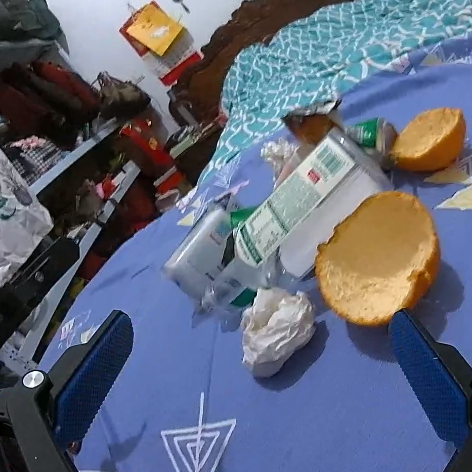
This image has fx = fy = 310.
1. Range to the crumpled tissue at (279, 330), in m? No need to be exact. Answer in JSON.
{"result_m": 0.22}
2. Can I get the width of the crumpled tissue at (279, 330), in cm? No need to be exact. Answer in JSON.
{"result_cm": 7}
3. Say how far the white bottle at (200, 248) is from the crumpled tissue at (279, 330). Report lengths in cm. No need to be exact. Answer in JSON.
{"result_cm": 16}
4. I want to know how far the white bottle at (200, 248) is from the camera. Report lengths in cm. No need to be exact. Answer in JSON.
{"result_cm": 34}
